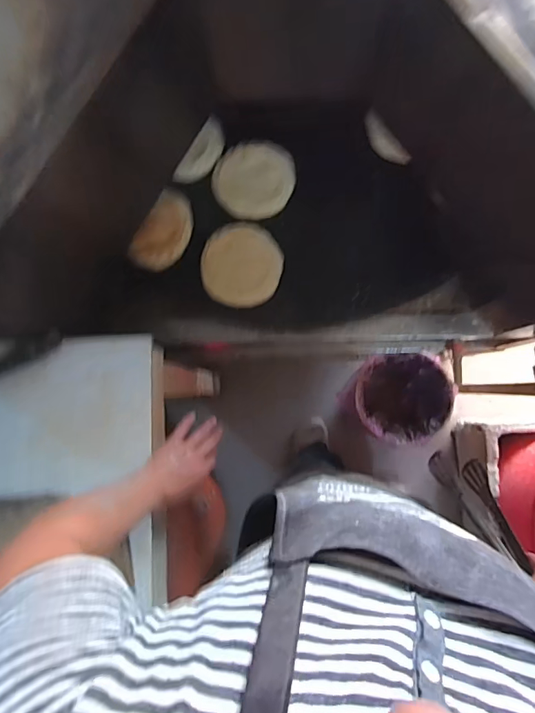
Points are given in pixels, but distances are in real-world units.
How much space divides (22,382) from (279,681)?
22.23 inches

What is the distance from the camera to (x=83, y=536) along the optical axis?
435 mm

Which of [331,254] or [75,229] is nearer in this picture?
[75,229]

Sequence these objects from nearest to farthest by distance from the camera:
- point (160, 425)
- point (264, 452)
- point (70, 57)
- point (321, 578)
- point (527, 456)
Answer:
point (321, 578) < point (70, 57) < point (160, 425) < point (527, 456) < point (264, 452)

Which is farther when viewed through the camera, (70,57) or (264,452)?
(264,452)

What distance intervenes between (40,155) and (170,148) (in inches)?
10.62

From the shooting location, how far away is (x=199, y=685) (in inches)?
8.43

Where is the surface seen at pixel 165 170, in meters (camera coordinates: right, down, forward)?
(-0.158, -0.288, 0.703)

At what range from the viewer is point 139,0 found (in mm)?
476

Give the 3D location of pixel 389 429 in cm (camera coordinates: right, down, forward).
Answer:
(31.8, 18.9, 118.3)

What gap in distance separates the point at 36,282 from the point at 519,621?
1.861 ft

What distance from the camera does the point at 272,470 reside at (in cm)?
140.2

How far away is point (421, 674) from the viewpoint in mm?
237

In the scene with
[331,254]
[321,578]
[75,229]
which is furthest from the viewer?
[331,254]

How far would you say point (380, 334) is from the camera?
0.807 m

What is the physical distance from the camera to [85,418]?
63.6 centimetres

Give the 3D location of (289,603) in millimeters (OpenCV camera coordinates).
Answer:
(12, 139, 256)

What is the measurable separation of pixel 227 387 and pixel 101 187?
0.838 metres

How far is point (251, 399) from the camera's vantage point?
136.5 cm

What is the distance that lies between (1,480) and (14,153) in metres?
0.436

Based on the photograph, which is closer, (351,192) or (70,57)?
(70,57)

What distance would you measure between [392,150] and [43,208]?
20.71 inches

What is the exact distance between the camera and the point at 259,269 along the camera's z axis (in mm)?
742
